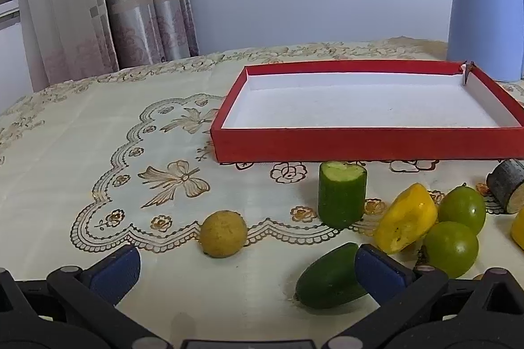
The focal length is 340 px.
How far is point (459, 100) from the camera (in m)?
0.354
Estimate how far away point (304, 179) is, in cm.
27.1
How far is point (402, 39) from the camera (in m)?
0.636
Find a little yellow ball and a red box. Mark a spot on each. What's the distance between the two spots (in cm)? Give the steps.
Little yellow ball: at (223, 232), depth ≈ 20.1 cm
Red box: at (372, 142), depth ≈ 26.4 cm
Difference in the image plane ≈ 13.2 cm
Depth difference = 26.4 − 20.1 = 6.3 cm
Straight-line distance = √(difference in the image plane² + depth difference²) = √(13.2² + 6.3²) = 14.6 cm
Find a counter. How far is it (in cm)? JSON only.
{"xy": [42, 157], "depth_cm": 36.8}
